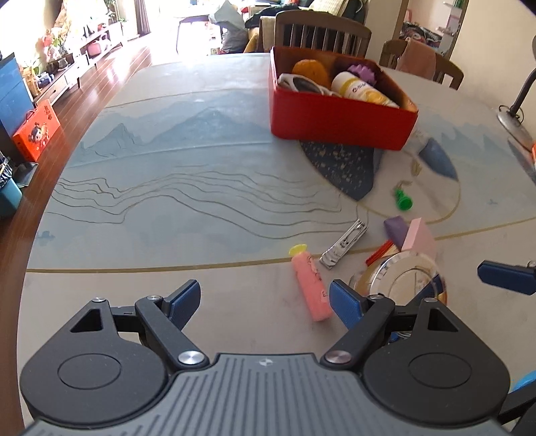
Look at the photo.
Operator: If a robot mixed up left and right and fetched what it thought was the right one of the green peg and the pink tube in this image, which would it bring, the green peg or the pink tube? Answer in JSON.
Robot: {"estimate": "the pink tube"}
Operator: Swinging the camera to the left, is the pink block @ <420, 234> lost from view later or earlier than the middle of the current shot? Answer in JSON.
Robot: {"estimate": "earlier"}
Operator: In a horizontally flipped, selfie-style version of this photo, is the pink block @ <420, 234> on the right or left? Answer in JSON.
Robot: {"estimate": "left"}
Operator: To give the green peg more sideways clearance from the pink tube, which way should the green peg be slid in the image, left or right? Answer in JSON.
Robot: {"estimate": "right"}
Operator: If an ultrasonic sensor beside the lens pinged both, which echo would return last: the green peg or the shiny round metal lid? Answer in JSON.
Robot: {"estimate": "the green peg"}
Operator: If the shiny round metal lid were pushed directly away from the centre of the photo, which way would it move in the image, right or left? Answer in JSON.
Robot: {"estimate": "right"}
